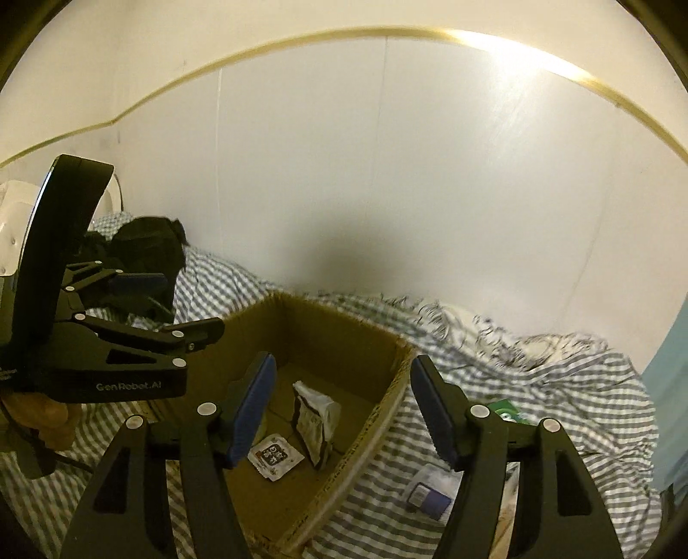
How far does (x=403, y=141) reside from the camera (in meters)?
0.357

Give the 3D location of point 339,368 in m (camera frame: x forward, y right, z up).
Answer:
(0.383, -0.006, -0.120)

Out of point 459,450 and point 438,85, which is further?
point 438,85

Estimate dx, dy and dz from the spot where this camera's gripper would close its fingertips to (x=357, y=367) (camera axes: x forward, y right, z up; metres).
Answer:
(0.233, 0.019, -0.075)

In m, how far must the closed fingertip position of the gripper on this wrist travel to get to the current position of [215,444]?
0.078

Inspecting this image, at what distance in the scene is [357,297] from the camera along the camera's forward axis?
0.506 meters

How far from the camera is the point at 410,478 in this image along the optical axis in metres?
0.283

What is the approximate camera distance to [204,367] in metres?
0.284

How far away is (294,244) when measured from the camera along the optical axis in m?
0.518

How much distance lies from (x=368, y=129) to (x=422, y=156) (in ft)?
0.312

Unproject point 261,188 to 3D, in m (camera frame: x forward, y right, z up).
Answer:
(0.488, -0.162, 0.197)

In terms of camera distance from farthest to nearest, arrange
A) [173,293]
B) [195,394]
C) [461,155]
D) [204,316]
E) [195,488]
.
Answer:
[173,293] → [204,316] → [461,155] → [195,394] → [195,488]

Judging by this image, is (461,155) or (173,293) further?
(173,293)

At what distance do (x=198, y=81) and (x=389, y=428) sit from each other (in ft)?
2.683

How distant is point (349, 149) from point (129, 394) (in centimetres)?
42.8

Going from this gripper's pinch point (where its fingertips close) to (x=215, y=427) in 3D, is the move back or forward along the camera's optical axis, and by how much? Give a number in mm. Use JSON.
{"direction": "back", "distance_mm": 61}

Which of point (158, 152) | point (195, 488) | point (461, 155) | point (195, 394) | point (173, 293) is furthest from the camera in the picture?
point (158, 152)

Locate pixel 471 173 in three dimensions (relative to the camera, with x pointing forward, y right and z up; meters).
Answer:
(0.339, 0.192, 0.171)

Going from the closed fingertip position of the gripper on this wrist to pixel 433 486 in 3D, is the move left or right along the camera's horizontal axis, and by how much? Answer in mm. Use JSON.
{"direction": "right", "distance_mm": 121}

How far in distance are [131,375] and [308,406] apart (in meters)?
0.226

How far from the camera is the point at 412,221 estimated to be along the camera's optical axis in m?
0.412

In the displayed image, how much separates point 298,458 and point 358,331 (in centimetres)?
19.4

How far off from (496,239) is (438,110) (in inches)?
8.64

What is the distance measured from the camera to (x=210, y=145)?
481mm

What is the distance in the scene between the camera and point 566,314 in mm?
359

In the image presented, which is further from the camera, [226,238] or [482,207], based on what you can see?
[226,238]

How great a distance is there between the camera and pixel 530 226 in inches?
13.14
